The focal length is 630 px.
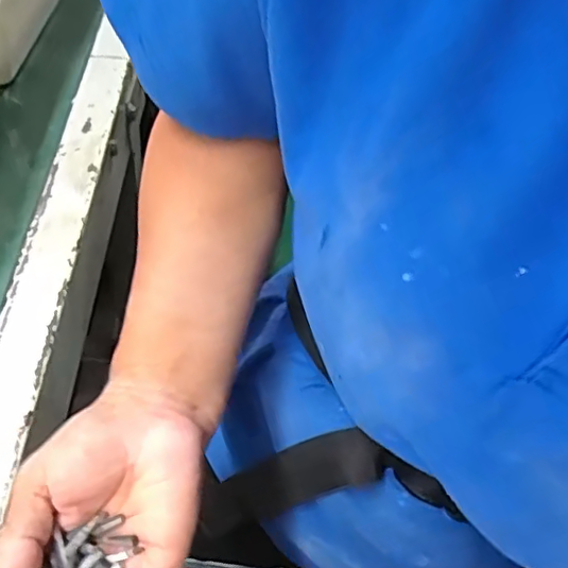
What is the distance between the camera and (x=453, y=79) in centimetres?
18.6

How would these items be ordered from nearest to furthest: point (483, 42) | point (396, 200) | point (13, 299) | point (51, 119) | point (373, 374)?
point (483, 42) → point (396, 200) → point (373, 374) → point (13, 299) → point (51, 119)

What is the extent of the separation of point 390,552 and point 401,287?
0.635 ft

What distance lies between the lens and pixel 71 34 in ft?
2.819

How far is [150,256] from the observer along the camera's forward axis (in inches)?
12.21

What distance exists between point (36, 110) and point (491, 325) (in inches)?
25.41

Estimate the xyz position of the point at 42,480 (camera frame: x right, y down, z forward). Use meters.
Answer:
(-0.100, 0.081, 0.240)

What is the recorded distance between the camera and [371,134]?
206 mm

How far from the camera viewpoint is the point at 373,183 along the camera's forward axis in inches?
8.19

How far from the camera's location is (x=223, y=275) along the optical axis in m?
0.312

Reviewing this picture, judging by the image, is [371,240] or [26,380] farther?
[26,380]

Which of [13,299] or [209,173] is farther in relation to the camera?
[13,299]

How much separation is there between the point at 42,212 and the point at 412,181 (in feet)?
1.553

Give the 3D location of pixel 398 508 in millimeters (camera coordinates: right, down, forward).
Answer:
(58, 117, 321)

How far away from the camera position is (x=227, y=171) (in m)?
0.331

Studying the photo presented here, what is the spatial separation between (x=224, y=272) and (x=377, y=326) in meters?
0.111

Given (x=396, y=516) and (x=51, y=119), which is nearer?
(x=396, y=516)

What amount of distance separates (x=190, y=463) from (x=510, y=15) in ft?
0.610

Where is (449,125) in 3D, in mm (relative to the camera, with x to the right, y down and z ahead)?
(43, -41, 189)

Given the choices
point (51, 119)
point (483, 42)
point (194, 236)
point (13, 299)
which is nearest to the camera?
point (483, 42)

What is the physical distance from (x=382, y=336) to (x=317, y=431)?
13.6cm

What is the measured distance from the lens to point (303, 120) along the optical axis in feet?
0.776

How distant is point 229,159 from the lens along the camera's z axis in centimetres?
33.4
